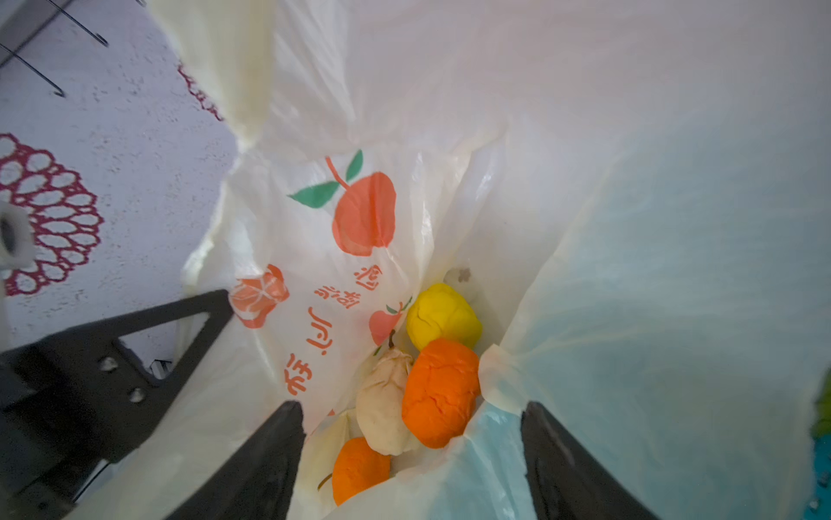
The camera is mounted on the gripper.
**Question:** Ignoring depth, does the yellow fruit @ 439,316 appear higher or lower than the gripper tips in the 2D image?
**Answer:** higher

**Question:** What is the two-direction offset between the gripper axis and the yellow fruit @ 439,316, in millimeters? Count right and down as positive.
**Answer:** (26, 74)

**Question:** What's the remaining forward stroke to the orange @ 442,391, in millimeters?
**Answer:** 86

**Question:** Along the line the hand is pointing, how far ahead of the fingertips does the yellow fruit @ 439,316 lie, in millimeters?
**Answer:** 142

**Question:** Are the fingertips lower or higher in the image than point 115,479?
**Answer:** higher

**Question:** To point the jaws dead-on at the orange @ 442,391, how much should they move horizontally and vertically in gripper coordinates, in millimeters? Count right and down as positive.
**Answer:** (24, 93)

